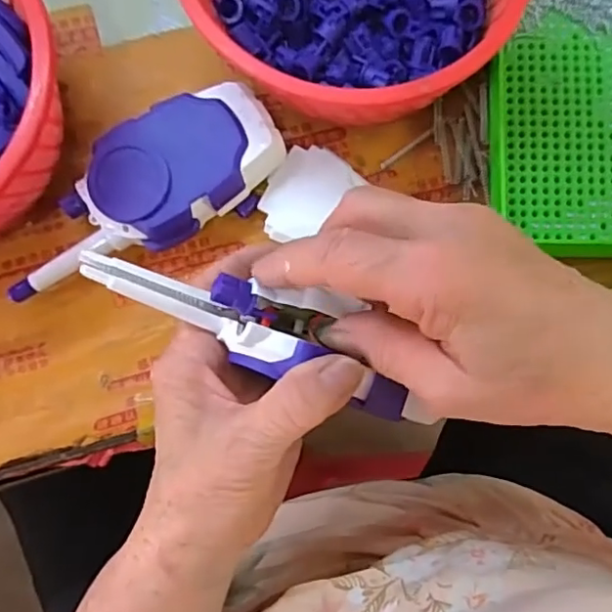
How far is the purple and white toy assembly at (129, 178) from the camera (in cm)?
32.2
